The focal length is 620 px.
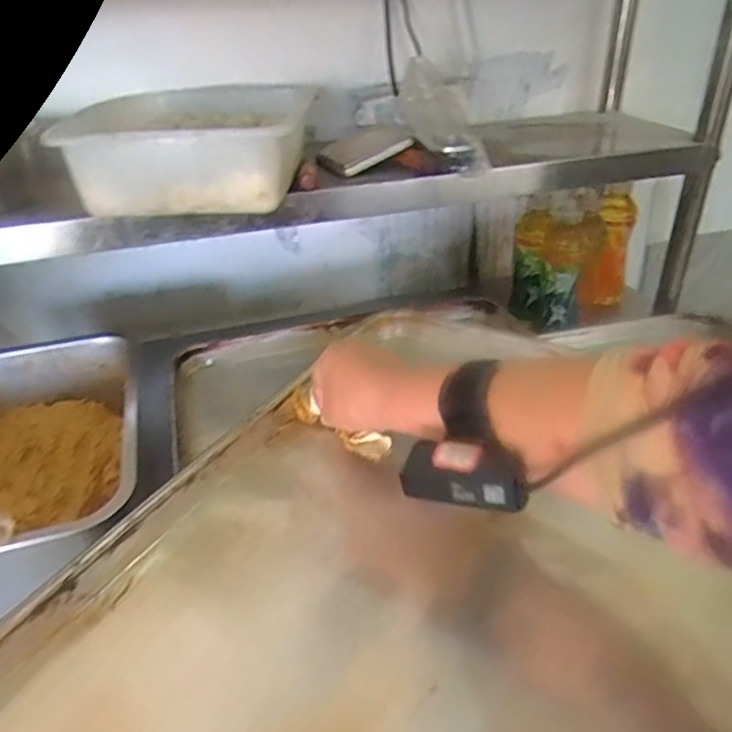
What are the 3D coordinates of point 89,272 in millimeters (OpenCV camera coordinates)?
(-459, -156, 1033)

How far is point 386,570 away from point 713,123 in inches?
36.93

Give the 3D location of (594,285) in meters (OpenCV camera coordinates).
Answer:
(0.383, -0.134, 1.039)

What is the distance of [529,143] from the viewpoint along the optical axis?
1.006m

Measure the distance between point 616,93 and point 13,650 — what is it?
1.199 meters

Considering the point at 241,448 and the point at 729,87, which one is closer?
the point at 241,448

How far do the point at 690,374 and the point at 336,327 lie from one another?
514 millimetres

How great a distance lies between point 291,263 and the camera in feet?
3.767

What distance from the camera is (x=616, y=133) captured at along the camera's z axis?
102.2cm

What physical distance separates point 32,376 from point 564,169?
0.772m

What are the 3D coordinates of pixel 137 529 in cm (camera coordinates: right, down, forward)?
(-15.7, 11.2, 42.7)

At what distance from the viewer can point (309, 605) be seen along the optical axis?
1.283 feet

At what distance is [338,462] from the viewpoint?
508 millimetres

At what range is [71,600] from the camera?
0.388 metres

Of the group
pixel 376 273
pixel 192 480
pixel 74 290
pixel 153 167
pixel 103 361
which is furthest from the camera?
pixel 376 273

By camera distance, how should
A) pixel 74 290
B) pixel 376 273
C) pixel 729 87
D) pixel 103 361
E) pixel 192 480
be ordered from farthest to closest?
pixel 376 273
pixel 74 290
pixel 729 87
pixel 103 361
pixel 192 480

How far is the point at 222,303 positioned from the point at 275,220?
37.8cm

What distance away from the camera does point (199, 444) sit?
2.021 ft

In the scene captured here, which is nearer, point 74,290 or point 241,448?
point 241,448

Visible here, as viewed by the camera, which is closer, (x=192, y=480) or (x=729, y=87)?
(x=192, y=480)

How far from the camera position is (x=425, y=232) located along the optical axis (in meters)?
1.174

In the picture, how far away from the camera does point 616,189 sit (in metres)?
1.022

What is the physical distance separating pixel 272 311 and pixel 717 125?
2.646ft
